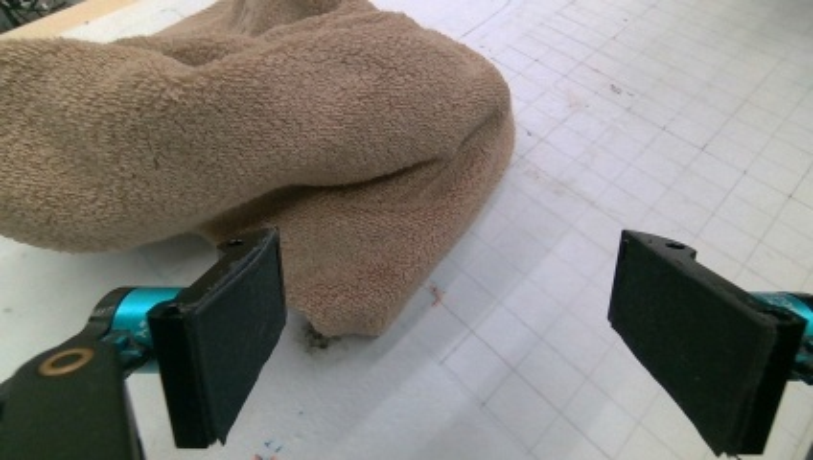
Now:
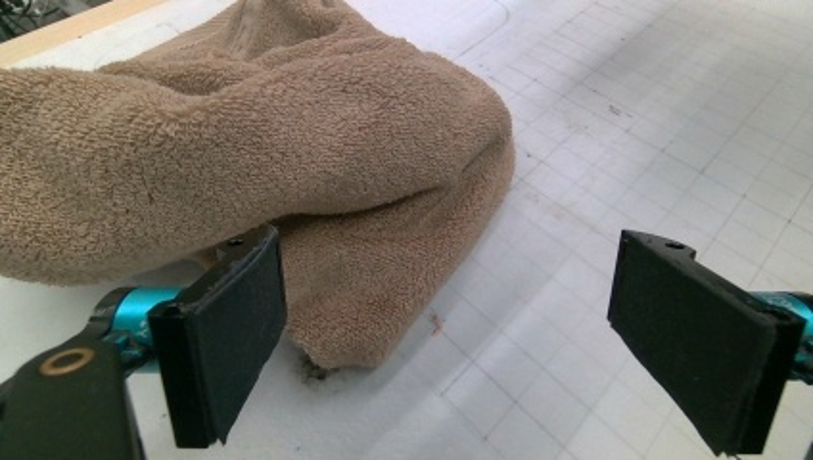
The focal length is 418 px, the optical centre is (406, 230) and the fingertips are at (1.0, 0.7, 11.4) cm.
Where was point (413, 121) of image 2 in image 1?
[411, 92]
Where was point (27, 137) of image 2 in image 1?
[37, 104]
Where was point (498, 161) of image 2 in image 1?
[497, 136]
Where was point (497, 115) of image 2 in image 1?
[495, 89]
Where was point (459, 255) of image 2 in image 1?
[458, 227]
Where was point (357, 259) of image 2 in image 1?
[357, 229]
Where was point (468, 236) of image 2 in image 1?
[467, 208]
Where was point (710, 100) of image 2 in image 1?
[712, 79]
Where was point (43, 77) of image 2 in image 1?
[51, 46]
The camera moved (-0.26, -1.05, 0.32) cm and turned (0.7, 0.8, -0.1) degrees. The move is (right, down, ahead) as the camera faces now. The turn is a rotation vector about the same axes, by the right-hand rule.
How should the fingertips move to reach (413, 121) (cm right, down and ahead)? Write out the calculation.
In image 1: (411, 92)
Lens distortion: small
Corrected for the turn = (411, 92) rotated by (-0.7, -0.8, 0.1) degrees = (405, 98)
Parallax in y = 98 − 121 = -23 px
Pixels from centre = 98 − 230 = -132 px
Depth = (focal length × move down − pixels from centre × move ahead) ÷ parallax = (418 × (-1.05) − (-132) × 0.32) ÷ (-23) = (-438.9 − (-42.24)) ÷ (-23) = -396.66 ÷ (-23) = 17.2 cm
Right of the camera = (x − centre x) × depth ÷ focal length = (413 − 406) × 17.2 ÷ 418 = 0.3 cm
Down from the camera = (y − centre y) × depth ÷ focal length = (121 − 230) × 17.2 ÷ 418 = -4.5 cm
Offset = (right, down, depth) − fingertips = (0.3, -4.5, 17.2) − (1.0, 0.7, 11.4) = (-0.7, -5.2, 5.8) cm
Between the fingers? no
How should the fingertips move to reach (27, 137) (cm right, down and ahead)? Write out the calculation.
In image 1: (37, 104)
Lens distortion: small
Corrected for the turn = (37, 104) rotated by (-0.7, -0.8, 0.1) degrees = (28, 107)
Parallax in y = 107 − 137 = -30 px
Pixels from centre = 107 − 230 = -123 px
Depth = (focal length × move down − pixels from centre × move ahead) ÷ parallax = (418 × (-1.05) − (-123) × 0.32) ÷ (-30) = (-438.9 − (-39.36)) ÷ (-30) = -399.54 ÷ (-30) = 13.3 cm
Right of the camera = (x − centre x) × depth ÷ focal length = (27 − 406) × 13.3 ÷ 418 = -12.1 cm
Down from the camera = (y − centre y) × depth ÷ focal length = (137 − 230) × 13.3 ÷ 418 = -3.0 cm
Offset = (right, down, depth) − fingertips = (-12.1, -3.0, 13.3) − (1.0, 0.7, 11.4) = (-13.1, -3.7, 1.9) cm
Between the fingers? no
